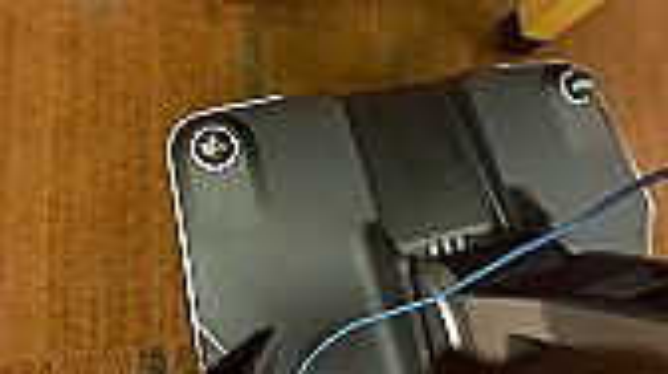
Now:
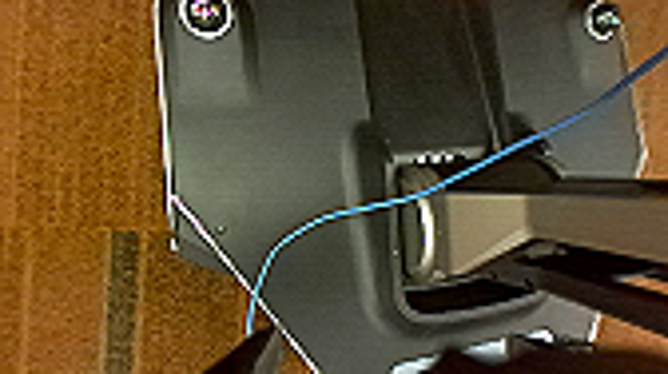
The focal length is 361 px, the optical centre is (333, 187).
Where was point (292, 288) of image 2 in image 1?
out of view
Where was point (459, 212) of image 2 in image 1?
[478, 314]
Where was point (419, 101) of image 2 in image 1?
[420, 189]
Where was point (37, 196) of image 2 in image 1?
[65, 325]
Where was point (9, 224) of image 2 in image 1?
[40, 356]
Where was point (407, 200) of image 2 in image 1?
[426, 304]
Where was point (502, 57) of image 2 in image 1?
[491, 137]
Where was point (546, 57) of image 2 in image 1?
[532, 129]
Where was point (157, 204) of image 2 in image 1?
[180, 316]
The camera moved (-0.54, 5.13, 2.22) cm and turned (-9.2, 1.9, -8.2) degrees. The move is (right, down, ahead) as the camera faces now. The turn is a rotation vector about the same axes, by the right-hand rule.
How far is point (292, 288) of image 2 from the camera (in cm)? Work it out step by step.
In image 1: out of view, so can't triangulate
Depth: about 37.2 cm
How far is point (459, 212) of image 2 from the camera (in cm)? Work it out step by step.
In image 1: (478, 314)
Lens distortion: small
Without the rotation = (478, 314) rotated by (9.2, -1.9, 8.2) degrees = (444, 268)
Disparity in y = 268 - 212 = 56 px
Pixels from centre = 268 - 187 = 81 px
Depth = (focal length * move down - pixels from centre * move ahead) / disparity = (361 * 5.13 - 81 * 2.22) / 56 = (1851.93 - 179.82) / 56 = 1672.11 / 56 = 29.9 cm
